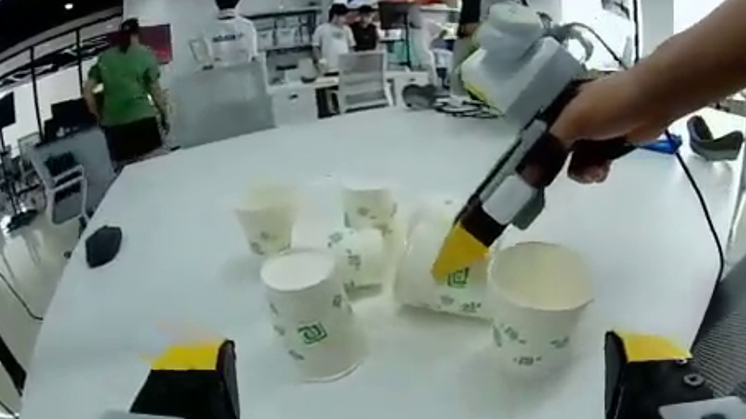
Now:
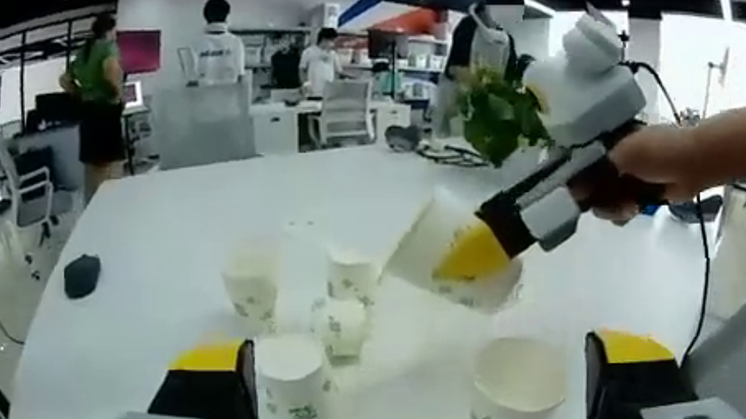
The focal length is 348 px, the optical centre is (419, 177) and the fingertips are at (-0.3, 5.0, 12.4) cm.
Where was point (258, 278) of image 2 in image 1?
[274, 211]
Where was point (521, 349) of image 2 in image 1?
[542, 251]
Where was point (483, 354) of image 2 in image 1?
[500, 255]
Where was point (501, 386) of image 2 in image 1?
[523, 288]
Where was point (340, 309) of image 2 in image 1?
[358, 241]
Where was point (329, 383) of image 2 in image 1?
[340, 298]
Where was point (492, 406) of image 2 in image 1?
[513, 312]
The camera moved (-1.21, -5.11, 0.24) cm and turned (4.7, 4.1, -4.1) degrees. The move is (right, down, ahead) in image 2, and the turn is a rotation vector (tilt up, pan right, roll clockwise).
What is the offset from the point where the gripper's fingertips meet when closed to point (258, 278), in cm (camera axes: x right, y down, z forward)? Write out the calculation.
Same point in image 1: (274, 211)
Lens distortion: too large to triangulate
Estimated depth ≈ 30.5 cm
Right of the camera ≈ -15.8 cm
Down from the camera ≈ 10.0 cm
From the fingertips = (right, down, depth) − fingertips = (-15.8, 10.0, 30.5) − (-0.3, 5.0, 12.4) = (-15.5, 5.0, 18.1) cm
Is that point where the fingertips would close? no
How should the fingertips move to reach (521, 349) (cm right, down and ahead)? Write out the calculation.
Same point in image 1: (542, 251)
Lens distortion: too large to triangulate
Estimated depth ≈ 22.5 cm
Right of the camera ≈ 7.5 cm
Down from the camera ≈ 12.6 cm
From the fingertips = (right, down, depth) − fingertips = (7.5, 12.6, 22.5) − (-0.3, 5.0, 12.4) = (7.8, 7.6, 10.1) cm
Is that point where the fingertips would close? no
